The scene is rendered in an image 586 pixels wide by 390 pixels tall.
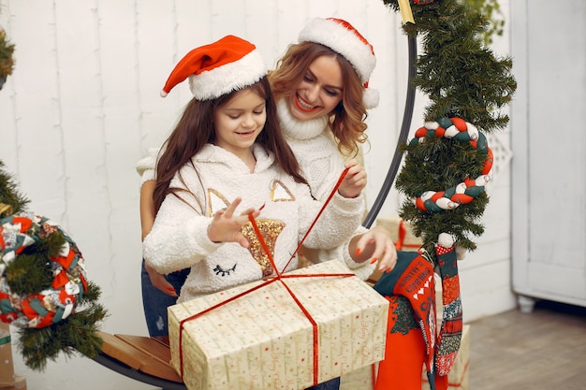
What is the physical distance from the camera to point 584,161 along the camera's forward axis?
8.96ft

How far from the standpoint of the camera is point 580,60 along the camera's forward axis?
2.68 m

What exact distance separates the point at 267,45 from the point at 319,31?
772 millimetres

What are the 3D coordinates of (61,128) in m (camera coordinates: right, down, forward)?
(-0.67, -0.19, 1.93)

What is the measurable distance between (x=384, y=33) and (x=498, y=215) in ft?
3.22

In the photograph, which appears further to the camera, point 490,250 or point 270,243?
point 490,250

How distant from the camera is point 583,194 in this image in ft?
9.01

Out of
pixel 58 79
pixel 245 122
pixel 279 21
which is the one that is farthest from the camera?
pixel 279 21

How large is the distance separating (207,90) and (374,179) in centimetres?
140

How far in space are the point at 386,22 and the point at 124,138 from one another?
1.16 metres

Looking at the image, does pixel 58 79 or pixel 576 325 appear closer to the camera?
pixel 58 79

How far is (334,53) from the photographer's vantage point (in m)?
1.54

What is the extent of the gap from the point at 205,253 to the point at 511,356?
68.8 inches

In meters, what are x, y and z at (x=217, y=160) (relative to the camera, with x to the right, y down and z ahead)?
(-0.16, -0.07, 1.40)

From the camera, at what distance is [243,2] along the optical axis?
2.23 m

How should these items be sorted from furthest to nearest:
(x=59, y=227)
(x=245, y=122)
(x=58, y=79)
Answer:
1. (x=58, y=79)
2. (x=245, y=122)
3. (x=59, y=227)

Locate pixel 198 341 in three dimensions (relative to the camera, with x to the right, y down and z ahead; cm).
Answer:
(-15, 23, 107)

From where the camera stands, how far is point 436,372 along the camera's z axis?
1543mm

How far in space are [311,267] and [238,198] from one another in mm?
287

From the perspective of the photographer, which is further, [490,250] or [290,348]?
[490,250]

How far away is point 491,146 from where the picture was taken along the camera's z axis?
9.58 ft

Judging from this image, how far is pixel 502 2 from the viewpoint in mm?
2857

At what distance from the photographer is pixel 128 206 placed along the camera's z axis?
208cm
